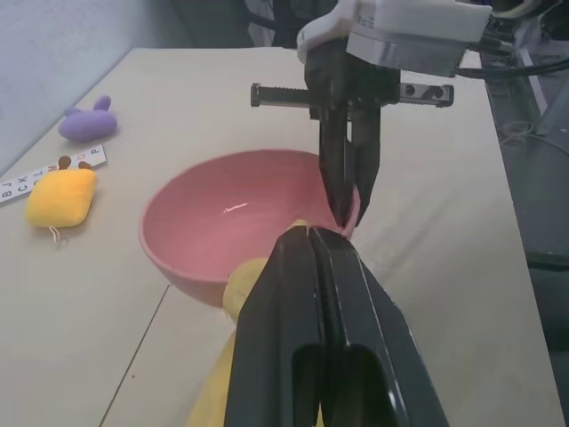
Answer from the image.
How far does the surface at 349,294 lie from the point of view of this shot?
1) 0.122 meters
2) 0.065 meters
2
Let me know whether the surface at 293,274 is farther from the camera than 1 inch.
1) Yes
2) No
1
